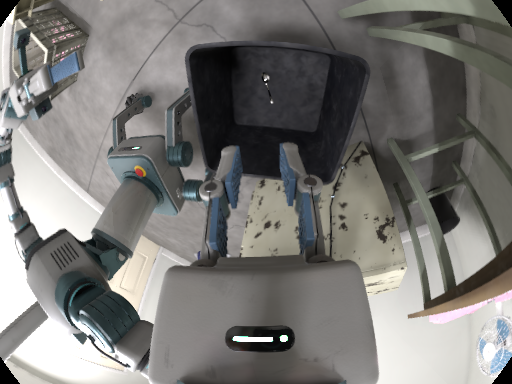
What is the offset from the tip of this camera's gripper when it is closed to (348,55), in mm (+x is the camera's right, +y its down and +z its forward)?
(196, -276, 147)

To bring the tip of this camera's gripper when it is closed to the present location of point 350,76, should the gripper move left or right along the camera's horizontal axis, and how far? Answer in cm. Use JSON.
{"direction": "right", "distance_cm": 25.1}

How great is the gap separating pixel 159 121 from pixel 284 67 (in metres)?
0.665

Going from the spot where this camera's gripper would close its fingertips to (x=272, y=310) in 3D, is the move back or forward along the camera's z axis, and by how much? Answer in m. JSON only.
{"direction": "back", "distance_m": 0.091}

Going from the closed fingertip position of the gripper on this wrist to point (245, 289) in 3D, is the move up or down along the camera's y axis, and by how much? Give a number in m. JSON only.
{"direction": "down", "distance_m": 0.047}

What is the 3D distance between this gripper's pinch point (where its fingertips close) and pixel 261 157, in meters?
0.529

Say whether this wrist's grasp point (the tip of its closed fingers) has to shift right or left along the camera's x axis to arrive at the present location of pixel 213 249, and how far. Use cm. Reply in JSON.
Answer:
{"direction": "left", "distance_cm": 2.4}

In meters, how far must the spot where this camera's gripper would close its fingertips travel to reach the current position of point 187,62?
0.397

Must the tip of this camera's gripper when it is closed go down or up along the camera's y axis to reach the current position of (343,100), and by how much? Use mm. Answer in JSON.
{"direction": "up", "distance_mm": 248}

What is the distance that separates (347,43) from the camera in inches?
17.47

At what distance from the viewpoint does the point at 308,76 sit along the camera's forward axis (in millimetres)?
576

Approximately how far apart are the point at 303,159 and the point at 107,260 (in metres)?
0.720

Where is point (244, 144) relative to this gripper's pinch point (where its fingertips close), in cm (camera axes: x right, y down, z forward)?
(-4.8, -16.8, 56.4)

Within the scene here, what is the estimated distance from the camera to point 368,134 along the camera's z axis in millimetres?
707

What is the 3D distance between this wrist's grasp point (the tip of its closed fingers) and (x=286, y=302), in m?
0.102

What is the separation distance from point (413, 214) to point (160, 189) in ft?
5.405

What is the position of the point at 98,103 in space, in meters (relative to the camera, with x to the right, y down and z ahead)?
(-0.952, -0.535, 0.724)

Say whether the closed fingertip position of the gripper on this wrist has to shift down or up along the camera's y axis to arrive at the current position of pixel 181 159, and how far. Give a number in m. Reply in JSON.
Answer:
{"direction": "up", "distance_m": 0.085}

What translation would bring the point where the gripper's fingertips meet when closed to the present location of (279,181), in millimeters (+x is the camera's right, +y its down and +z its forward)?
(116, -36, 793)

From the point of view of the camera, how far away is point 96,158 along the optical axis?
1104 millimetres
